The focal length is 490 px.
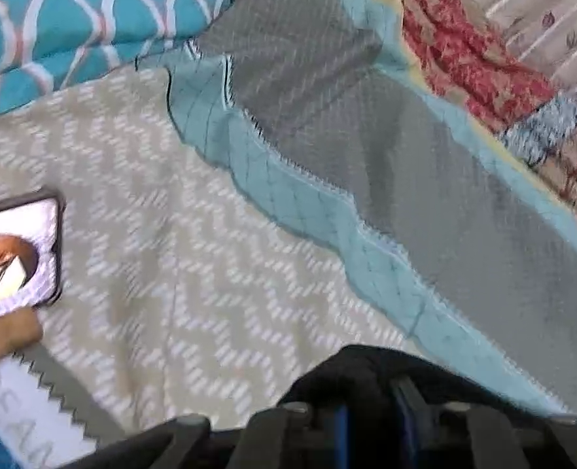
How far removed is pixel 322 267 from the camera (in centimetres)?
43.1

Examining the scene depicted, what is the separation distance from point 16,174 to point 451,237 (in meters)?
0.470

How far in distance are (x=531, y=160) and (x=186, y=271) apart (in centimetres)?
64.7

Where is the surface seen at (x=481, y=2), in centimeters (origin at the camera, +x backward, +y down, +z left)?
(-111.0, -62.8, -48.3)

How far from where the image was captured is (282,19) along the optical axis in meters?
0.597

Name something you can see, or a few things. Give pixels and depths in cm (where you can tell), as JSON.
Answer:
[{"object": "grey-teal blanket", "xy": [432, 214], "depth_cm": 56.3}, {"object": "pants", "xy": [360, 378]}, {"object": "chevron bedspread", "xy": [183, 247], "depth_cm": 37.6}]

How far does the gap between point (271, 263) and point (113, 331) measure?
0.165 m

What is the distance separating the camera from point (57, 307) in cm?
27.5

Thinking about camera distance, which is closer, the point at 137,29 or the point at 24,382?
the point at 24,382

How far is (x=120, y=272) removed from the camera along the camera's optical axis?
0.321m

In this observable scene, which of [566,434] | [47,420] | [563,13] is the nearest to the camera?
[566,434]

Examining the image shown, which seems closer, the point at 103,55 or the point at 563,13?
the point at 103,55

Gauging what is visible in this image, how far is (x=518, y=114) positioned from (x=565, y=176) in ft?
0.503

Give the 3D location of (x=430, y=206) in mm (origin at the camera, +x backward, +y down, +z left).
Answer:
(-568, -35, -170)

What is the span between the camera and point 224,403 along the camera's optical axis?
0.286 meters

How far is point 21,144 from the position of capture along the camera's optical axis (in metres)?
0.342

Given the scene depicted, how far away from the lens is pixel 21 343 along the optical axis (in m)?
0.242

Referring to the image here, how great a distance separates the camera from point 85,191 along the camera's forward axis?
1.185ft
